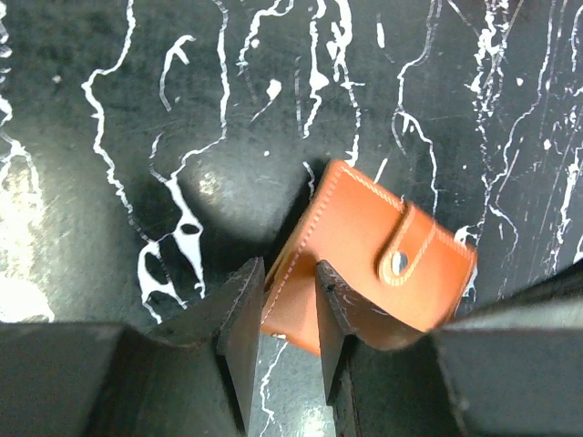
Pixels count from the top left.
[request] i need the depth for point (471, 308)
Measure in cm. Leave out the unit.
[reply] 21.9
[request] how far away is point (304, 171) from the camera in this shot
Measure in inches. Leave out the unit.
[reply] 6.2
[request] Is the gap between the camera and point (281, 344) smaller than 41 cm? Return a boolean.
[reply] True
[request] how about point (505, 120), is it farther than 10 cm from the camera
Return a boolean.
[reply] True
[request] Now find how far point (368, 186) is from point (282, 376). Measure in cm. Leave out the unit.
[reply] 9.8
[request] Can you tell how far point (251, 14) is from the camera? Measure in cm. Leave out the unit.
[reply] 13.6
